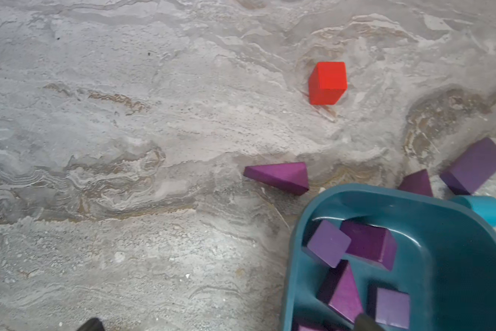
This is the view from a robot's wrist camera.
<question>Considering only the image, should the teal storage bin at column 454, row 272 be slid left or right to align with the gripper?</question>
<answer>left</answer>
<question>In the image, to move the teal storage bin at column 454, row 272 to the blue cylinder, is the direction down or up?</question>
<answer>up</answer>
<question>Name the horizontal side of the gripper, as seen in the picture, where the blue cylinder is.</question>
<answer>right</answer>
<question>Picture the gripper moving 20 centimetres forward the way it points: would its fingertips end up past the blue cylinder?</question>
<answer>yes</answer>
